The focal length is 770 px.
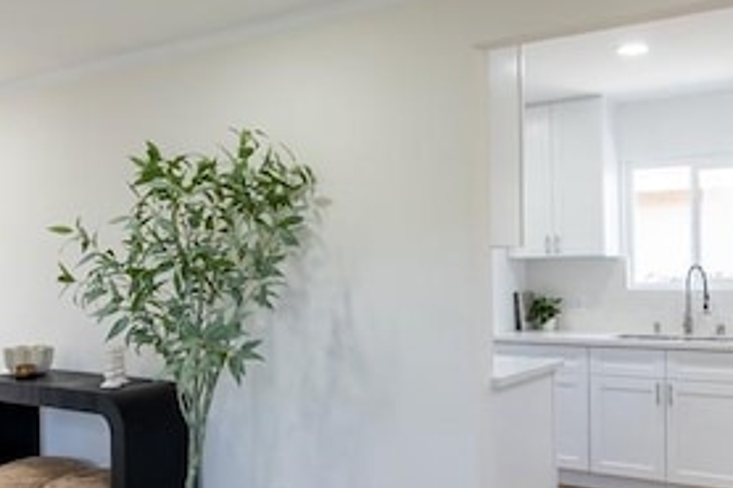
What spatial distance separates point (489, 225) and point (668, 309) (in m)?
2.51

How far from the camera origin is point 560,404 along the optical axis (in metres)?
4.57

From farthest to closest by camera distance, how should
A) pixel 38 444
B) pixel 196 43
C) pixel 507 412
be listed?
pixel 38 444 → pixel 196 43 → pixel 507 412

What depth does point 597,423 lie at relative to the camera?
4.40 m

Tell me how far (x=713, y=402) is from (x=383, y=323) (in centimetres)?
211

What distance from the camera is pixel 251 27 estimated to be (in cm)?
355

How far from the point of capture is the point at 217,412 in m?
3.68

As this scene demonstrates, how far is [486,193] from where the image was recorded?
2.92m

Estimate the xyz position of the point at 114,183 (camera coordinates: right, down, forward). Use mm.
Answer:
(-1249, -299, 4106)

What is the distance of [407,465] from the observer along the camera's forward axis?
9.90 ft

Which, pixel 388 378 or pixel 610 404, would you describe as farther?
pixel 610 404

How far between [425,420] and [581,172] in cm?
256

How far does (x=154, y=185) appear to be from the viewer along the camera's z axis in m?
3.23

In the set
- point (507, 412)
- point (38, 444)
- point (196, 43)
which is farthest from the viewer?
point (38, 444)

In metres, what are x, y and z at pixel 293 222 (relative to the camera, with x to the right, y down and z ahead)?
(-0.28, -0.08, 3.25)

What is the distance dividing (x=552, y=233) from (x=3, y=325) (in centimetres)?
338

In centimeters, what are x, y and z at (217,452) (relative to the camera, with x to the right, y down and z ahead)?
(-68, 98, 368)

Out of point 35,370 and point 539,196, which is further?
point 539,196

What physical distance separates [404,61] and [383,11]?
0.23 metres

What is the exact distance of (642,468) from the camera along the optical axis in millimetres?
4225

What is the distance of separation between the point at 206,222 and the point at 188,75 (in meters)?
1.00

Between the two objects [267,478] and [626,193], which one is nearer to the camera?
[267,478]

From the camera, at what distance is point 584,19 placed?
2607mm
